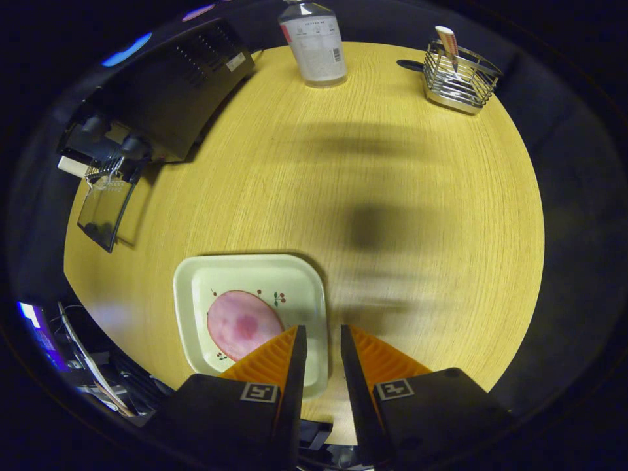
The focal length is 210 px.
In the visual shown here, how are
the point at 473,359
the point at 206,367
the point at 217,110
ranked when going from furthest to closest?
the point at 217,110
the point at 206,367
the point at 473,359

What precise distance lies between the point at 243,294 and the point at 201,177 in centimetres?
16.2

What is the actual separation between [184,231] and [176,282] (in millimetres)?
66

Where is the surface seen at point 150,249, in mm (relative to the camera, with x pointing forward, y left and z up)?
(225, 218, -19)

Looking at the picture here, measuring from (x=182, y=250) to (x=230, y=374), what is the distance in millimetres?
184

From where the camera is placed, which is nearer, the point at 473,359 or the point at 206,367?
the point at 473,359

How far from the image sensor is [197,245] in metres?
0.206

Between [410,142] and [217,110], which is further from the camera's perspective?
[217,110]

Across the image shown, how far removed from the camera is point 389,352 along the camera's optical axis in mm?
94

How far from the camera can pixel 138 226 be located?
0.239 metres

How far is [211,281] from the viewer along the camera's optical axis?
0.190 metres

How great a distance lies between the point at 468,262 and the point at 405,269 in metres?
0.057

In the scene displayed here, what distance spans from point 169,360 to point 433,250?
0.361 m

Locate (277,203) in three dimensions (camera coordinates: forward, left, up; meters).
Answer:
(0.192, 0.033, 0.034)

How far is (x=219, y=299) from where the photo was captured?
0.600 ft

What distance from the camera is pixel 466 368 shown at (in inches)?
4.82

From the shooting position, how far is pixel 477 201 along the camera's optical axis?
0.478ft

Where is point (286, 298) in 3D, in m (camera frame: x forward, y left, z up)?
(0.170, 0.023, -0.060)

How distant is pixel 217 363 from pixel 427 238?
254 millimetres

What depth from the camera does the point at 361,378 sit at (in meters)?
0.074

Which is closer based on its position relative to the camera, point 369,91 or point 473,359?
point 473,359

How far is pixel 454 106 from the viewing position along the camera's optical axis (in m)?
0.152

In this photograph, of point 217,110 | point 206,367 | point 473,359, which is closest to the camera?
point 473,359
